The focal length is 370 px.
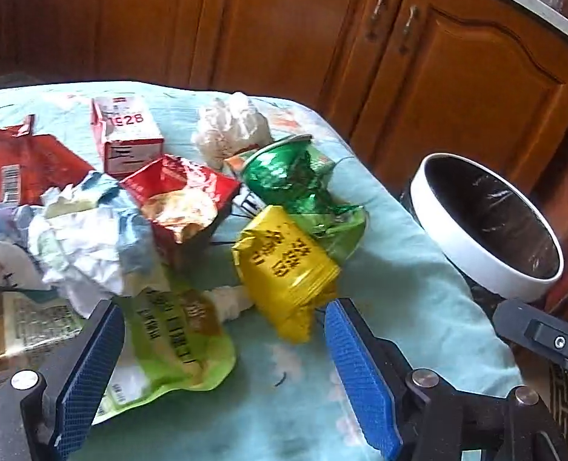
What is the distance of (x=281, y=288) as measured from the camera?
0.665 ft

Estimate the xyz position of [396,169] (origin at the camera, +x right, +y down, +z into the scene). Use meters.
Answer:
(0.277, -0.142, 0.892)

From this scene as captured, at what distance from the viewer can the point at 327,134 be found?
435 mm

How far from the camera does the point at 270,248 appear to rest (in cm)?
20.9

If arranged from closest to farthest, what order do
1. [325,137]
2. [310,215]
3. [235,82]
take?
[310,215], [325,137], [235,82]

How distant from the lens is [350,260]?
304mm

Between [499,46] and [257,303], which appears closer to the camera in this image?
[257,303]

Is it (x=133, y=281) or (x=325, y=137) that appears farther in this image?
(x=325, y=137)

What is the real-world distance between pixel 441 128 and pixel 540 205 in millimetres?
369

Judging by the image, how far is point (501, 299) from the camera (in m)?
0.320

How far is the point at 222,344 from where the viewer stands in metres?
0.187

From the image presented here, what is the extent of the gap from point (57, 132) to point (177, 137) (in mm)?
117

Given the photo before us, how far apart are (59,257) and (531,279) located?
37.5 cm

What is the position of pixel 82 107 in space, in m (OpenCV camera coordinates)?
(-0.206, -0.127, 0.340)

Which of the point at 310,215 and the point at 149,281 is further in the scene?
the point at 310,215

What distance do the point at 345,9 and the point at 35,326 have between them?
81.6 centimetres

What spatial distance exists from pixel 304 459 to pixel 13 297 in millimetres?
177

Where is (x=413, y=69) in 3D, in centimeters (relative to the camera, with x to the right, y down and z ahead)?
(29.0, -33.8, 74.1)

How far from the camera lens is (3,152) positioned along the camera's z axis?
21.0 centimetres

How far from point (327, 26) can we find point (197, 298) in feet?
2.487

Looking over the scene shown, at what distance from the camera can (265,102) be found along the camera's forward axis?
45.3 centimetres

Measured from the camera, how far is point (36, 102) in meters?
0.327

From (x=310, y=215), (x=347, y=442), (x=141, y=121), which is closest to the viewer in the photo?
(x=347, y=442)
